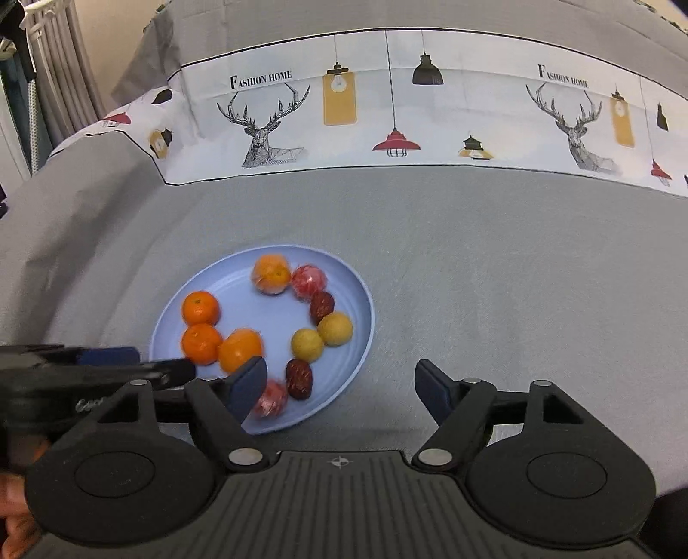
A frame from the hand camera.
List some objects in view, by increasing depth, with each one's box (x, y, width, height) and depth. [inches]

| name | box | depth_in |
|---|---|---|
| red round fruit | [253, 379, 35, 39] | 8.4 |
| brown date | [286, 359, 27, 41] | 9.2 |
| orange fruit | [218, 328, 46, 46] | 9.5 |
| yellow-green round fruit | [291, 328, 33, 35] | 9.7 |
| orange fruit | [181, 323, 42, 43] | 9.9 |
| yellow-green round fruit | [317, 311, 36, 36] | 10.1 |
| orange fruit | [181, 291, 39, 35] | 11.0 |
| brown date | [309, 291, 26, 35] | 11.1 |
| red round fruit | [291, 264, 36, 37] | 11.6 |
| light blue plate | [149, 245, 226, 189] | 11.7 |
| orange fruit | [251, 254, 40, 41] | 11.8 |

